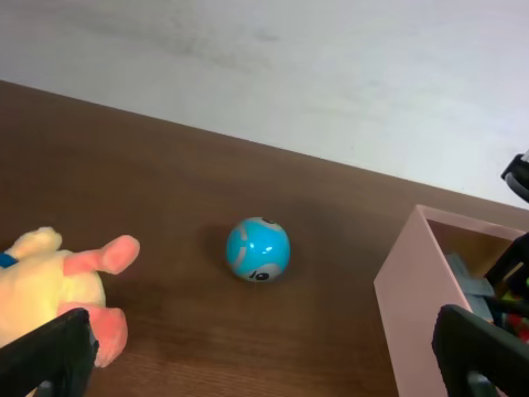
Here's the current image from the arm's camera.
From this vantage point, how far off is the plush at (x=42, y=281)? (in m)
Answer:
0.210 m
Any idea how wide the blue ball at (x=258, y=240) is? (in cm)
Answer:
5.5 cm
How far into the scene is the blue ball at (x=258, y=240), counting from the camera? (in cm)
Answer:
31.2 cm
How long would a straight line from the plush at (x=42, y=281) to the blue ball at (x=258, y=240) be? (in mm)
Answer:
162 mm
